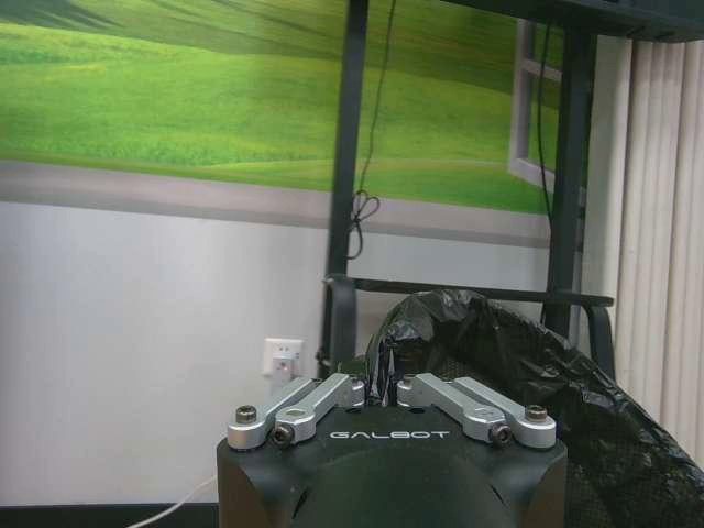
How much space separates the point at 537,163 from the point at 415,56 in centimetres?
39.8

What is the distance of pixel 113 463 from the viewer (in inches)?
36.27

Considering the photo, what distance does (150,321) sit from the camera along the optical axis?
930mm

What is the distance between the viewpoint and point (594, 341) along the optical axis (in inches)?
33.02

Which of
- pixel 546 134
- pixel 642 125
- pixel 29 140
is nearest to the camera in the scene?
pixel 29 140

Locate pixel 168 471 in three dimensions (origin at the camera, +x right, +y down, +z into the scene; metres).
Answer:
(-0.402, 0.438, 0.939)

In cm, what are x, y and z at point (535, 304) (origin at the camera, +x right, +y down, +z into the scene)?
(45.2, 8.3, 107.4)

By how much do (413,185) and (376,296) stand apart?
0.905 ft

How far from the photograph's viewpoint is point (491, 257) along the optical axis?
1060 millimetres

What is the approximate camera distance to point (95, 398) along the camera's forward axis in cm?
91.4

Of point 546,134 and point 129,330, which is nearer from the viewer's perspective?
point 129,330

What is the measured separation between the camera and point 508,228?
1.07m

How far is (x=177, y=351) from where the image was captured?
37.01 inches

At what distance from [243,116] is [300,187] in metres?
0.20

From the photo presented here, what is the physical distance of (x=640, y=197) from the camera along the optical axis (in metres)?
0.96

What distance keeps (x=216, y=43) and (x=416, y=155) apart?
510mm
